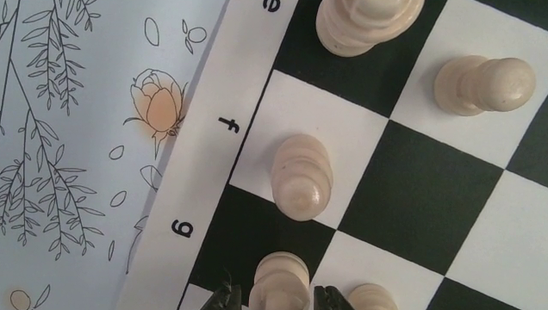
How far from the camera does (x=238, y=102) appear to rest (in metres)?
0.112

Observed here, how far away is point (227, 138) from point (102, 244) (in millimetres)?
58

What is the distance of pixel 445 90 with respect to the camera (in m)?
0.102

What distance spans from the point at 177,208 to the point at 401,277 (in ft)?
0.245

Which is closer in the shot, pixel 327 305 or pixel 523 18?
pixel 327 305

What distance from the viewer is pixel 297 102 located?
0.111m

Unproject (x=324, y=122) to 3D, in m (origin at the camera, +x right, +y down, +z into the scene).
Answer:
(0.015, -0.009, 0.111)

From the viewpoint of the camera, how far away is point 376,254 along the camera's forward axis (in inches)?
4.57

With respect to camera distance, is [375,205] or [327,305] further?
[375,205]

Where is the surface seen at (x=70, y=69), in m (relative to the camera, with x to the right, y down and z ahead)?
(-0.064, -0.027, 0.117)

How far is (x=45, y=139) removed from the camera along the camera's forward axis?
0.121m

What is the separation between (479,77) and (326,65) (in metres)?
0.040

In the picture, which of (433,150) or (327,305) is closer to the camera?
(327,305)

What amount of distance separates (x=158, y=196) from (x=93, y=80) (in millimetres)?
42

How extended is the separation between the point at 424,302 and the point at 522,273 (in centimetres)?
3.1

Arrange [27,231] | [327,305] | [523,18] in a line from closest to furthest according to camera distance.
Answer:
1. [327,305]
2. [523,18]
3. [27,231]

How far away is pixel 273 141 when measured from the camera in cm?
11.3

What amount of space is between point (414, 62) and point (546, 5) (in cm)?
3.6

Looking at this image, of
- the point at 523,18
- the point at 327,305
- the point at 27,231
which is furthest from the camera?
the point at 27,231

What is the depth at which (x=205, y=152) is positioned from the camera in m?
0.115

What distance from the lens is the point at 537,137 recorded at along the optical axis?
0.107 m

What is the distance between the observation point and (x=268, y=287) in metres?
0.095

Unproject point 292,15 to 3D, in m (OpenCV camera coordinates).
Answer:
(0.005, -0.040, 0.108)
